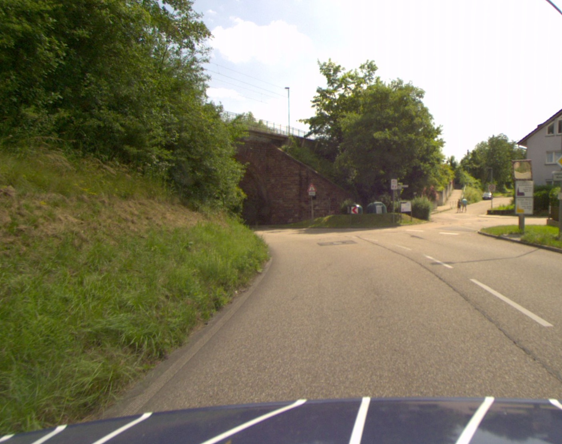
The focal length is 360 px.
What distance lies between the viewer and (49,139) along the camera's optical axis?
815cm

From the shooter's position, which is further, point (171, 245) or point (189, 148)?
point (189, 148)

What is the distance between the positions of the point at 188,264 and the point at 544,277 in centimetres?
719

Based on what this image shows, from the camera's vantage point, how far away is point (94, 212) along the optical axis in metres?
7.39

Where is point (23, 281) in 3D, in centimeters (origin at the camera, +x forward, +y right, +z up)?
(463, -259, -62)

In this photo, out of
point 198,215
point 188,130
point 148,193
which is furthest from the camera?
point 198,215

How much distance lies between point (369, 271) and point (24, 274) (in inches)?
277

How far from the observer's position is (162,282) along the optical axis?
6.15 meters

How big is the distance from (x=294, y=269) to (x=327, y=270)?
1162 millimetres

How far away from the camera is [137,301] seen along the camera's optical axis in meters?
5.25

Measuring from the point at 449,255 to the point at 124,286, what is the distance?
29.9ft

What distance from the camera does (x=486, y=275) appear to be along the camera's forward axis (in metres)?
7.34

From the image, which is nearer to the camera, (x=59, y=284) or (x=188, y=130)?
(x=59, y=284)

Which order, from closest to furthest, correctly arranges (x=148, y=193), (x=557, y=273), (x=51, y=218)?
(x=51, y=218) < (x=557, y=273) < (x=148, y=193)

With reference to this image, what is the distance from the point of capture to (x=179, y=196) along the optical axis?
43.3 ft

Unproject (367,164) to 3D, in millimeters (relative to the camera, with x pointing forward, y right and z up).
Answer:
(28028, 7039, 4559)

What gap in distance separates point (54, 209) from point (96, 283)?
198cm

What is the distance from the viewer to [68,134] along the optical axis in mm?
8794

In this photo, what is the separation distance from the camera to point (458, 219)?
27.2 metres

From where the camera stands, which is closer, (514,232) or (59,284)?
(59,284)

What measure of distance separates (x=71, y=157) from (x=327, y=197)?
1136 inches

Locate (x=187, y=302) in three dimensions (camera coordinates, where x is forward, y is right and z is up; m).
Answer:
(5.86, -1.25, -1.18)

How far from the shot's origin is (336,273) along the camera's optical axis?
9727 mm
